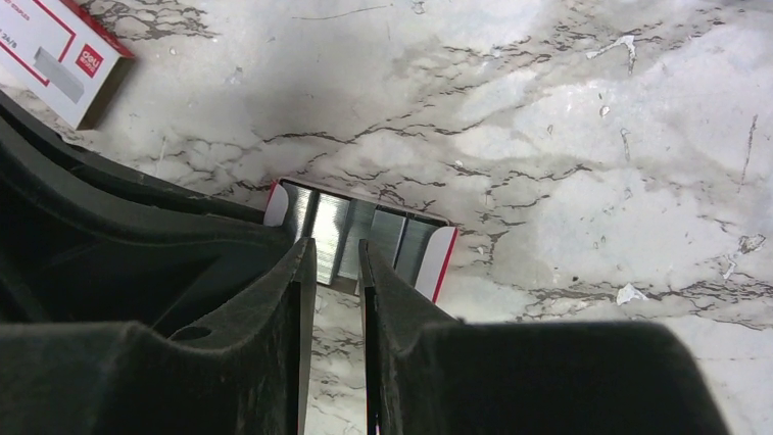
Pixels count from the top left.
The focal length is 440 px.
Q1. Left/right offset of the outer box at pixel x=19, y=16 with respect to the end effector? (Unit: millimeters)
A1. left 131 millimeters

